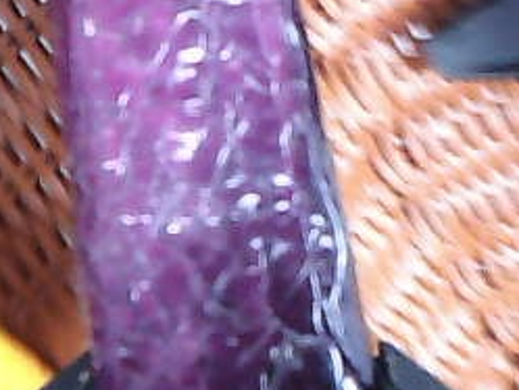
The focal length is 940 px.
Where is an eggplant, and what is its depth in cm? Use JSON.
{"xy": [230, 334], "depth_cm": 10.3}
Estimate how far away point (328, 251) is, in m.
0.108
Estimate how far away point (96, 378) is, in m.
0.109
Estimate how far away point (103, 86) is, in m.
0.111
